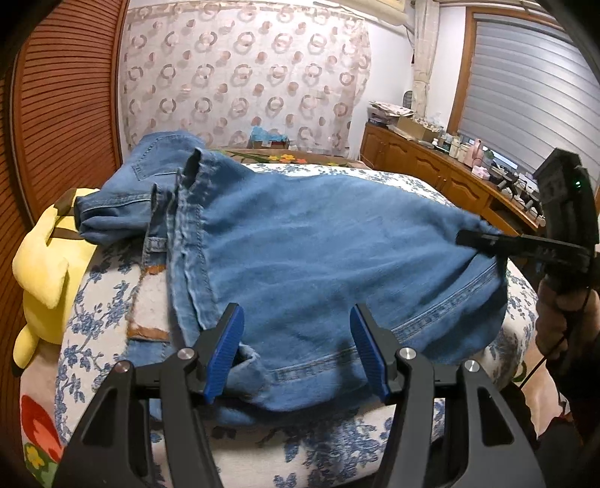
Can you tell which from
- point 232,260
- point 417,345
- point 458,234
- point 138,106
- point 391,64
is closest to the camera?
point 417,345

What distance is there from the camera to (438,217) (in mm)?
207

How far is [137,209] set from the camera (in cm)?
18.5

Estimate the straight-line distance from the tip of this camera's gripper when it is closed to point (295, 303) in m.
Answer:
0.007

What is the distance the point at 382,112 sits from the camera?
68.80 inches

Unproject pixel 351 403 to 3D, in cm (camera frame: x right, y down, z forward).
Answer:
(3.3, 9.5, 11.7)

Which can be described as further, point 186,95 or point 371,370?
point 186,95

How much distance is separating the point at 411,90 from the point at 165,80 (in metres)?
2.286

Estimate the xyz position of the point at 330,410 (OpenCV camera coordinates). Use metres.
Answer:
(0.020, 0.097, 0.114)

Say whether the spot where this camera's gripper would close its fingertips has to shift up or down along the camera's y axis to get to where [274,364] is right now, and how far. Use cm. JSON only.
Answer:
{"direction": "down", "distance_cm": 2.8}

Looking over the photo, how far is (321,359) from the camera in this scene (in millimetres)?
120

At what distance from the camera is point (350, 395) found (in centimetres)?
11.4

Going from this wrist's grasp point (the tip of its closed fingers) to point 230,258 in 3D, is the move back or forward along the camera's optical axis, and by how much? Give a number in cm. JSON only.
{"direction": "forward", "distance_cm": 3.1}

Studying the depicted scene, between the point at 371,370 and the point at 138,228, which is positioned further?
the point at 138,228

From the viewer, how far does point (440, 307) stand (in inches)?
5.50

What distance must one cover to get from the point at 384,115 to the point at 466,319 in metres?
2.176

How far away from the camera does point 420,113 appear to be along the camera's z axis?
166.3cm

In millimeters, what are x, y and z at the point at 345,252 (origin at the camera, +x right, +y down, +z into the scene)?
(38, 2, 184)

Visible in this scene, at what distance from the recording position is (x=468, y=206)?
112.9cm

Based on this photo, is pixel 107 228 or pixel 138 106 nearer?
pixel 107 228

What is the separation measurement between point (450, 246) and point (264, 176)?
200 millimetres

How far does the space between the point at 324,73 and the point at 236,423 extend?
2.246m

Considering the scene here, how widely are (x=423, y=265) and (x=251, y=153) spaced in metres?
1.344

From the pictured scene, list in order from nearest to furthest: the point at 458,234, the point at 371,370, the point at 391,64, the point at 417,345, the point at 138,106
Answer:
the point at 371,370, the point at 417,345, the point at 458,234, the point at 138,106, the point at 391,64

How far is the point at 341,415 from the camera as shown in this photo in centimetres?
12.0

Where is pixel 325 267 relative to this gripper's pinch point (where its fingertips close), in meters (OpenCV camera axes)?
(0.020, -0.022, 0.036)

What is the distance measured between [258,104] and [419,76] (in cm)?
153.6
